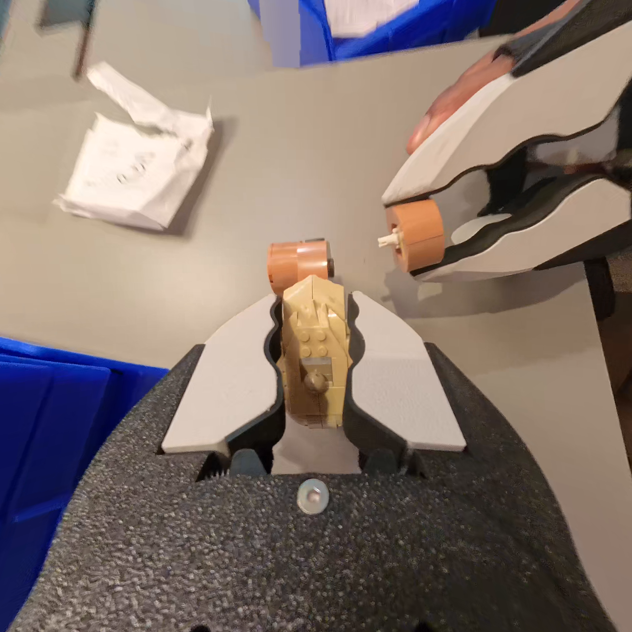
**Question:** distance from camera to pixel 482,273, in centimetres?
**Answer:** 12.9

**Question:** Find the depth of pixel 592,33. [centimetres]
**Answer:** 8.7

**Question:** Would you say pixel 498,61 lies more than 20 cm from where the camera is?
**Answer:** no

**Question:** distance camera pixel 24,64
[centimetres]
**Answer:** 44.2

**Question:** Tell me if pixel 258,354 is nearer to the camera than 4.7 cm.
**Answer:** no

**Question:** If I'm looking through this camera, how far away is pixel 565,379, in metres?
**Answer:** 0.180

